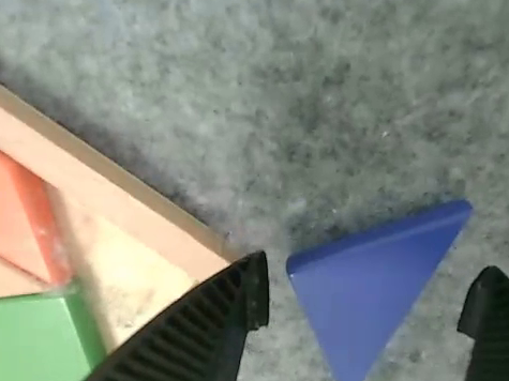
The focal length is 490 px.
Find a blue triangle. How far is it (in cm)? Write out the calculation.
Position in the image: (359, 283)
Edges: (323, 245), (412, 304)
Size in pixels = √((412 − 323)² + (304 − 245)²) = 107 px
Physical size ≈ 2.8 cm
Distance from the camera = focal length × physical size ÷ size in pixels = 490 × 2.8 ÷ 107 = 12.8 cm
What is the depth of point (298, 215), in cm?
12.5
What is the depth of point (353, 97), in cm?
11.4
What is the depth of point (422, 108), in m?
0.114
